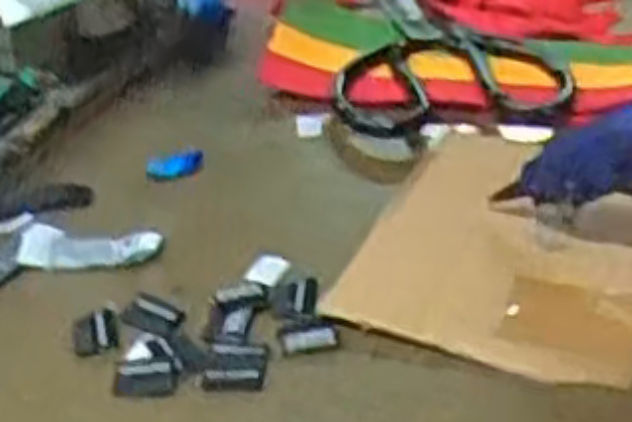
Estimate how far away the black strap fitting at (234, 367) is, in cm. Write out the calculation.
Edge pixels: (202, 367), (267, 367)
True size ~ 2.6 cm
Apparent size = 267 - 202 = 65 px
Focal length ~ 1200 px
Distance from the camera = focal length * true size / apparent size = 1200 * 2.6 / 65 = 48.0 cm
